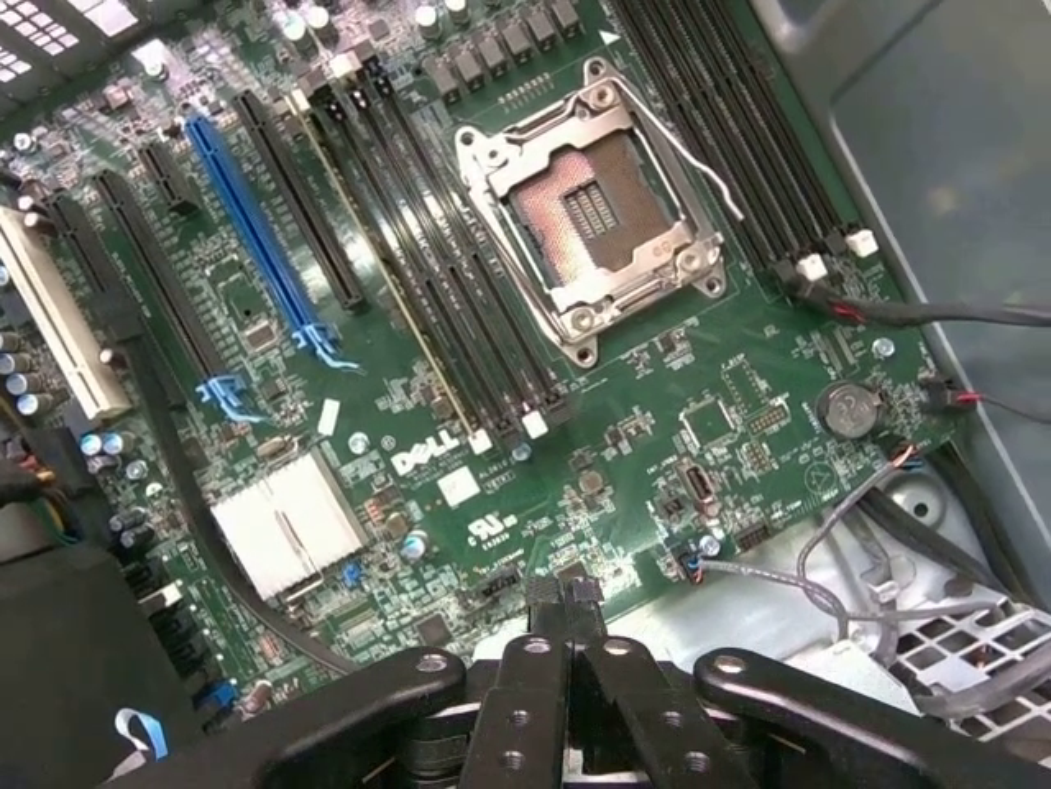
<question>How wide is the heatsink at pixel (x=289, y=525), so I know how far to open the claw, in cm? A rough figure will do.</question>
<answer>5 cm</answer>
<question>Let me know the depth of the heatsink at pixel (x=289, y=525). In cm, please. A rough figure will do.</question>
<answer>24 cm</answer>
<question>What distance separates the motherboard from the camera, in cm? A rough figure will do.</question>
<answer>25 cm</answer>
